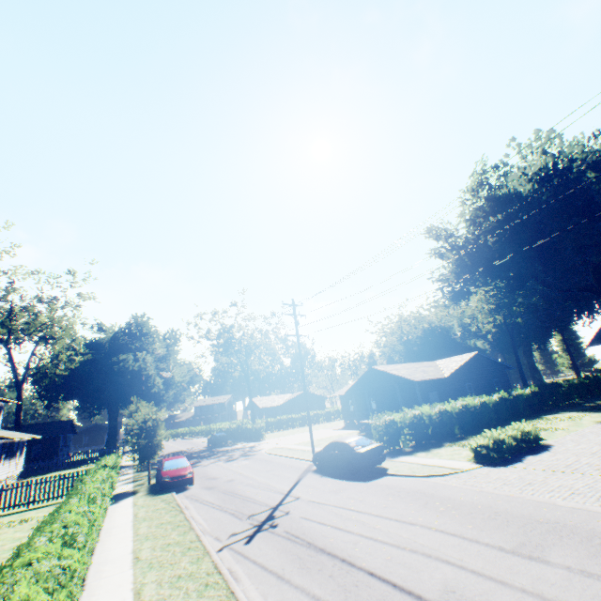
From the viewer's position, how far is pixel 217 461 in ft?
89.3

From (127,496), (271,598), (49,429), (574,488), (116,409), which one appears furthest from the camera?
(116,409)

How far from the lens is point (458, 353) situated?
6234 cm

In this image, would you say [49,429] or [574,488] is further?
[49,429]

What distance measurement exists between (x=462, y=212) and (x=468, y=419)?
108 ft

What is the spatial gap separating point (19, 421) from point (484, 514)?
2143 inches

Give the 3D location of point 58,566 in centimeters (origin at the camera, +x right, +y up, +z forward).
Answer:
(-408, -449, 507)

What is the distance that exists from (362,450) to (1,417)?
118 ft

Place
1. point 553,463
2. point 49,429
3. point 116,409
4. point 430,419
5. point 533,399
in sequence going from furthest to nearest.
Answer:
1. point 116,409
2. point 49,429
3. point 533,399
4. point 430,419
5. point 553,463

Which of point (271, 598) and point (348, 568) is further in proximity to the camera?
point (348, 568)

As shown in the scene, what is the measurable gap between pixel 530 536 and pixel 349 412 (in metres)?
39.0

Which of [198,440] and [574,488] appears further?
[198,440]

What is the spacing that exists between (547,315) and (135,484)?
82.2 meters

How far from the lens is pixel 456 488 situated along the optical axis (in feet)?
37.2

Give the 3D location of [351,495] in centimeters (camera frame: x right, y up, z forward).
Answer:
(211, -802, 1237)

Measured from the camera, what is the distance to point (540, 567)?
6.12 metres

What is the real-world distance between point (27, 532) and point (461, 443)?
23689 mm

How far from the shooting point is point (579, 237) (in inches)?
1476

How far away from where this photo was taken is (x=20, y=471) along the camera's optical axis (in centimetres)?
3578

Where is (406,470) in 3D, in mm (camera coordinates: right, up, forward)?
(5109, -8242, 14531)

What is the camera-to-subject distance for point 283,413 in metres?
64.6

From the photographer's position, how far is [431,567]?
666 cm

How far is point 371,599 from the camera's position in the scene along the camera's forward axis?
5.91m
